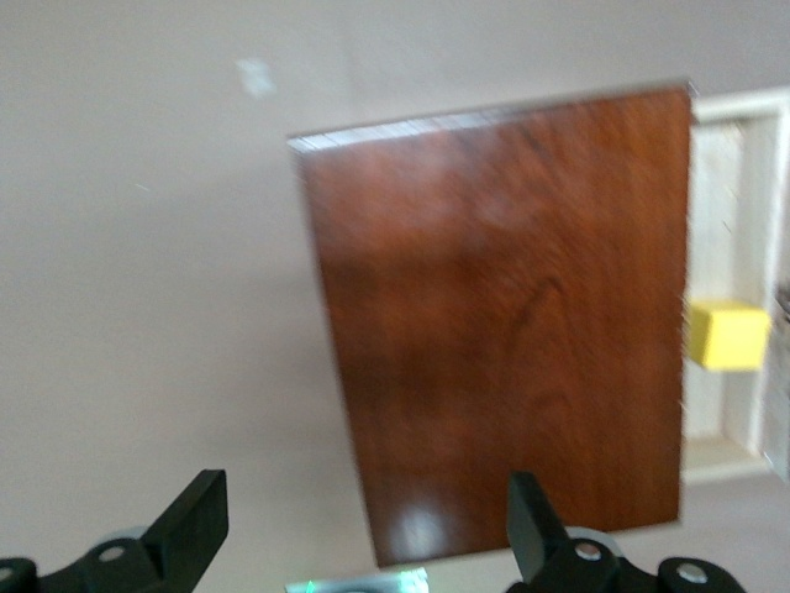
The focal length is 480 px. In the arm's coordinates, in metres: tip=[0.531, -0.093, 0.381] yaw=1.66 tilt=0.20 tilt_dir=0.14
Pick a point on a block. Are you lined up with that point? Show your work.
Block: at (728, 330)
Where the gripper would land: (380, 320)
Gap right in the picture ≈ 0.288 m
Gap up in the picture ≈ -0.034 m
Picture right, in the arm's axes = (cos(yaw), sin(yaw)) = (cos(1.66), sin(1.66)) = (-0.089, 0.996)
Picture up, in the arm's axes = (-sin(yaw), cos(yaw)) = (-0.996, -0.089)
Move = gap right × picture right + gap up × picture up = 0.288 × (-0.089, 0.996) + (-0.034) × (-0.996, -0.089) = (0.008, 0.290) m
Target = tip + move = (0.531, -0.093) + (0.008, 0.290) = (0.539, 0.197) m
Length of the move = √(0.008² + 0.290²) = 0.290 m
Lined up (within 0.02 m)? 0.290 ≥ 0.02, so no
